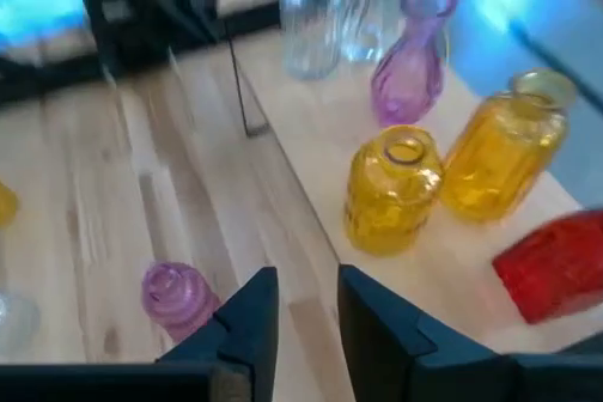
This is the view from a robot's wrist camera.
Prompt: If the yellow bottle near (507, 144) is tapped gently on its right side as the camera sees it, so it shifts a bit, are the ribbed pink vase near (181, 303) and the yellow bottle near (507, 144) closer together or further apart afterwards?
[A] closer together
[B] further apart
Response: A

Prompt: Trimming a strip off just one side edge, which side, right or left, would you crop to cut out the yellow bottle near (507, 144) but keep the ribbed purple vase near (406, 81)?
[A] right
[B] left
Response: A

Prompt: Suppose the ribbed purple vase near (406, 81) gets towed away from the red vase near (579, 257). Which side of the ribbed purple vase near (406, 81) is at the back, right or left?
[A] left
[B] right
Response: B

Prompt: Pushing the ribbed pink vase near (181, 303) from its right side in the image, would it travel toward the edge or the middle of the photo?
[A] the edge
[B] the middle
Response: A

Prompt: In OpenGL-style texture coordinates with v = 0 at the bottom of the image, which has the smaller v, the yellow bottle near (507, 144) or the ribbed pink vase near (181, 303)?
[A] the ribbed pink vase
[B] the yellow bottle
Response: A

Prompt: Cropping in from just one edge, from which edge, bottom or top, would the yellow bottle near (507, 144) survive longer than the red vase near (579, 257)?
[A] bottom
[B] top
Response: A

